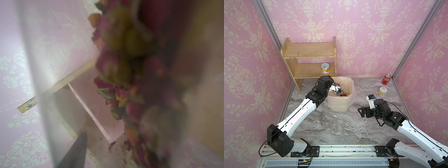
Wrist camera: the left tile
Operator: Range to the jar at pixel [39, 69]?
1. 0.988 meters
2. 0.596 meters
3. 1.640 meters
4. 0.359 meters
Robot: 4
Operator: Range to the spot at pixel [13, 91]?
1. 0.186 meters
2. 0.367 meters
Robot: 2
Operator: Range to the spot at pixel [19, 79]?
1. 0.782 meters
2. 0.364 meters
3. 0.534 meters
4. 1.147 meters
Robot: 2
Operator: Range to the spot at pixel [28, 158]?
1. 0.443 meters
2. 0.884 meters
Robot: 1
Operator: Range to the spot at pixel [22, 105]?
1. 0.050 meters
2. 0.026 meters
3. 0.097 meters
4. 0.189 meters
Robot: 4
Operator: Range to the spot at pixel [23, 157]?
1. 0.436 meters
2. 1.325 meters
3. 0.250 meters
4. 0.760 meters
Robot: 1
